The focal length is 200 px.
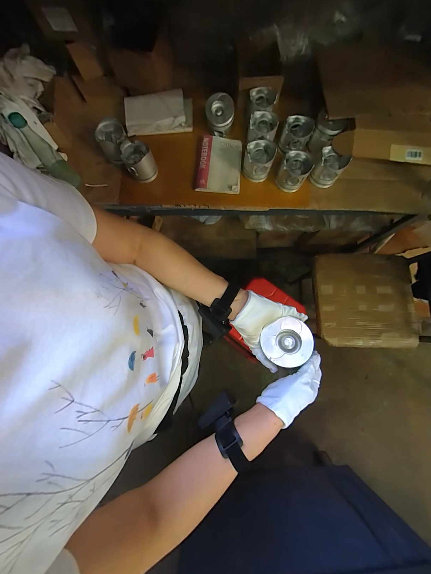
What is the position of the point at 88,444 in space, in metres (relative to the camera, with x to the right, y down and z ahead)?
(-0.100, 0.124, 0.166)

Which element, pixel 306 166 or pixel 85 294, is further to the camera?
pixel 306 166

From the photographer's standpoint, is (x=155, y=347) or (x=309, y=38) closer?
(x=155, y=347)

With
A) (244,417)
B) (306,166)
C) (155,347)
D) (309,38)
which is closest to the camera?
(155,347)

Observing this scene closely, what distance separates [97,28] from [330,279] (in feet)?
3.478

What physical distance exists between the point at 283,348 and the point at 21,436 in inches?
13.90

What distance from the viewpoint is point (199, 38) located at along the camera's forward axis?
70.1 centimetres

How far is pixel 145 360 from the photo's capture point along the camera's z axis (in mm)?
238

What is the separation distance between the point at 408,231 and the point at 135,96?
1.503 meters

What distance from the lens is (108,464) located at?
0.585 ft

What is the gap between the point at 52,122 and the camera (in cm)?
62.8

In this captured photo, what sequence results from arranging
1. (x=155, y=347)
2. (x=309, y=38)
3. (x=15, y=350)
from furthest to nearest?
(x=309, y=38) → (x=155, y=347) → (x=15, y=350)

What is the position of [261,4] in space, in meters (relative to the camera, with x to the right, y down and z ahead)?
(0.130, -0.800, 0.555)

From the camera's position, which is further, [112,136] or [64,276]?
[112,136]

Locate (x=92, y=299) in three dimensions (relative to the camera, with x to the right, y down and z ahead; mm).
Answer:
(-108, 11, 181)

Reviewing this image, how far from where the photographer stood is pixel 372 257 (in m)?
0.845

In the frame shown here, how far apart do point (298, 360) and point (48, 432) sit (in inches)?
13.11

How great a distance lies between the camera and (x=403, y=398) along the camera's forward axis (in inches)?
45.56

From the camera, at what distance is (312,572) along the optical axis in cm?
55.3

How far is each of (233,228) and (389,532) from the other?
1.253 metres

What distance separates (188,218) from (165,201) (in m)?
0.460

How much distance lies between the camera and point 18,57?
1.977 ft

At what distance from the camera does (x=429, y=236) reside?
1.106 m
